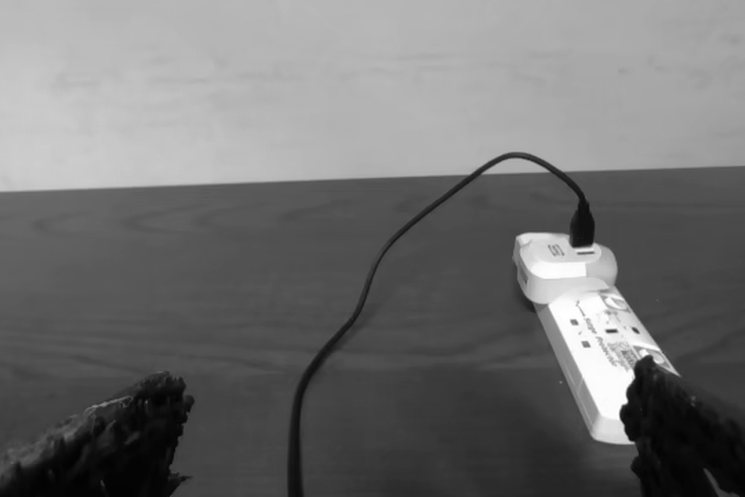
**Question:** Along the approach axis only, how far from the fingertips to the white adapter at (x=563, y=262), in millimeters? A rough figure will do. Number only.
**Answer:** 222

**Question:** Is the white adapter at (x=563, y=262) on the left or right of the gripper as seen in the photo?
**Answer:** right

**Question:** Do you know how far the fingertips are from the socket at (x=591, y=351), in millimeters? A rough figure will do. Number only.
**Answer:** 240

